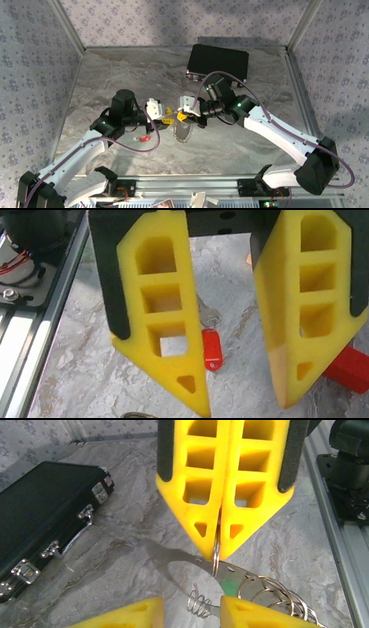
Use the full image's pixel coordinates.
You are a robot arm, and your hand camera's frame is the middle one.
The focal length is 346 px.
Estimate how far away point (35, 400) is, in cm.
31.4
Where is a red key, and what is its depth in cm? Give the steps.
Location: (212, 350)
Endpoints: (211, 327), (214, 371)
Size in the image = √((214 − 211)² + (371 − 327)²) = 44 px
True size ≈ 4.9 cm
Distance = focal length × true size ÷ size in the image = 346 × 4.9 ÷ 44 = 38.5 cm
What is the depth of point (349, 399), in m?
0.361
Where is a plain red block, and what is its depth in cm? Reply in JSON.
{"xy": [352, 369], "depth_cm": 34.5}
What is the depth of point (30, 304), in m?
0.356
